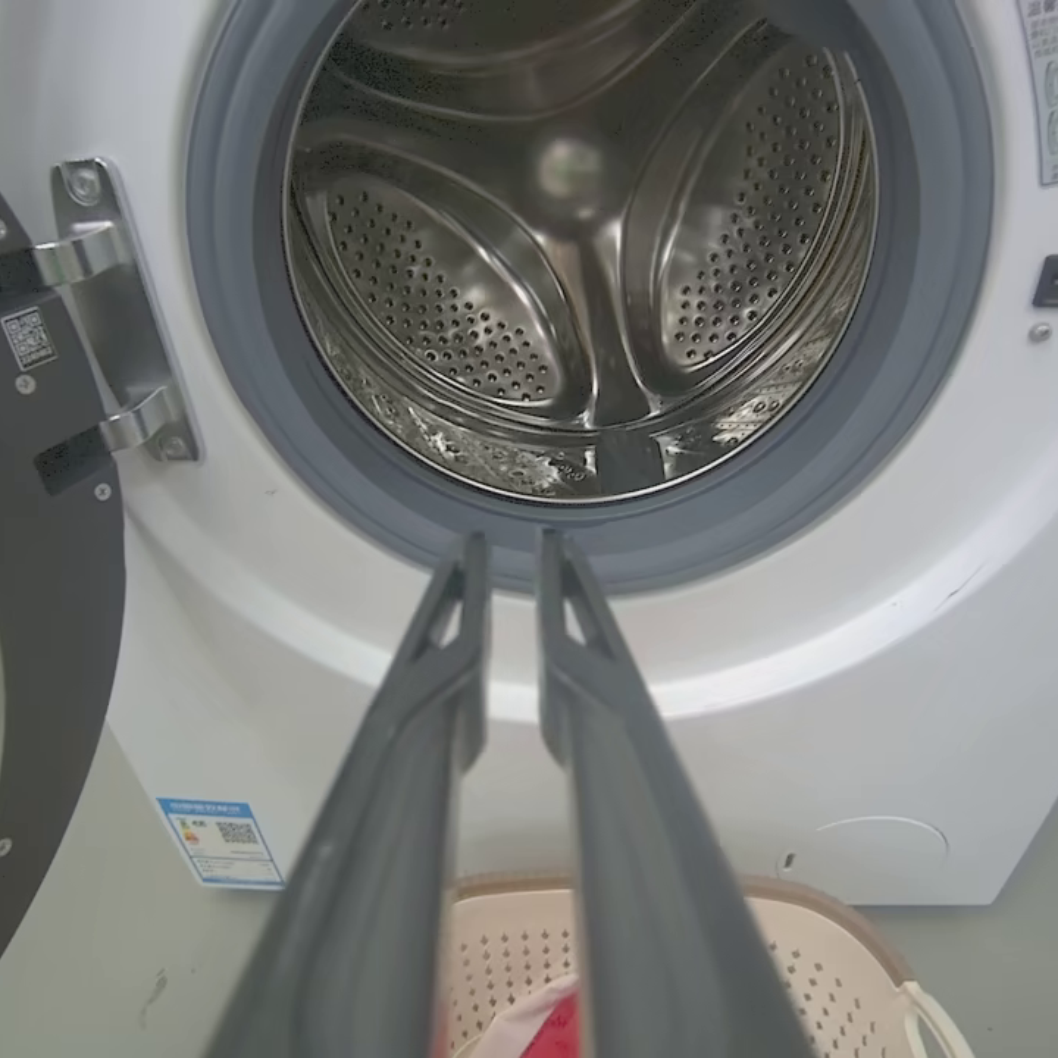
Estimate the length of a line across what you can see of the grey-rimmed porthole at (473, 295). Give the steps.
Physical size: about 34.3 cm
Endpoints: (200, 295), (974, 295)
Apparent size = 974 - 200 = 774 px
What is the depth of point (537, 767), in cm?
45.9
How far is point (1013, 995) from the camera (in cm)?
49.6
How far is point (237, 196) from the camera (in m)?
0.306
